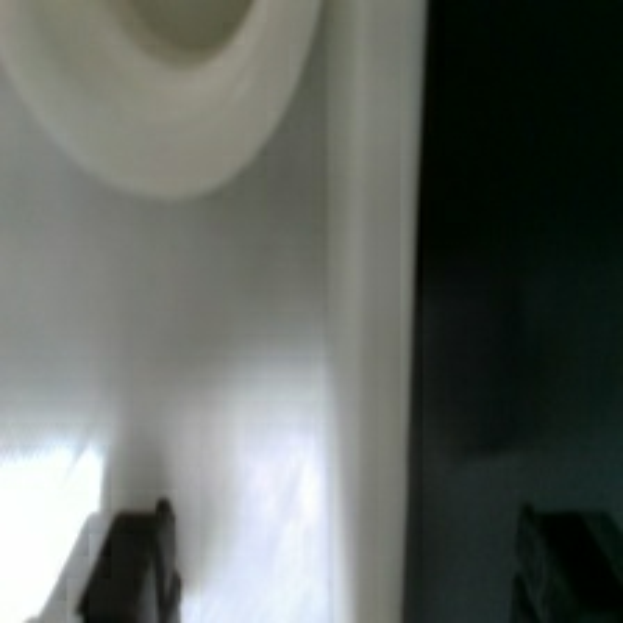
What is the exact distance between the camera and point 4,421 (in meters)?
0.089

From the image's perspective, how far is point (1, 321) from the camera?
0.279ft
